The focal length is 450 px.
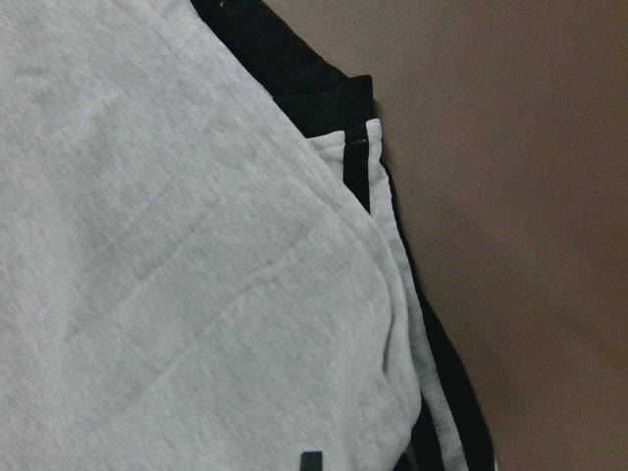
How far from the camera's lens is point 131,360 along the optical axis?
214 mm

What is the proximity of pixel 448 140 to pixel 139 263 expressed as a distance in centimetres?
15.5

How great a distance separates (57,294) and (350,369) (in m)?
0.150

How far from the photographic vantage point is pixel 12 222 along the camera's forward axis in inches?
9.31

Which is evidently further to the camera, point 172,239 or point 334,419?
point 172,239

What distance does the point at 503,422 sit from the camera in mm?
181

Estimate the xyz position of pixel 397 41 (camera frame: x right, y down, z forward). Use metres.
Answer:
(0.038, -0.088, 0.207)

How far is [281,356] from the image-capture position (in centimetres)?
19.7

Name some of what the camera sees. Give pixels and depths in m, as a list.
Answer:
- cloth [148,246]: 0.219 m

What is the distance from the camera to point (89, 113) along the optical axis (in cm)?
23.3

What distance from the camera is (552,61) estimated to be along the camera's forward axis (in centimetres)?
19.2

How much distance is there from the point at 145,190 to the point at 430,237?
0.137 m

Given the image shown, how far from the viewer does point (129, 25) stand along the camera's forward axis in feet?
0.769

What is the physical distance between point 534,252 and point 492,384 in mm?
56

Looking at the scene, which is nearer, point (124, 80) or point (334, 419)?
point (334, 419)

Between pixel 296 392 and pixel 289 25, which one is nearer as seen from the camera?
pixel 296 392

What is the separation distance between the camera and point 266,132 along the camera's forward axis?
21.0cm

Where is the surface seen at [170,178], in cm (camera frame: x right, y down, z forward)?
(-7.0, -2.7, 22.0)
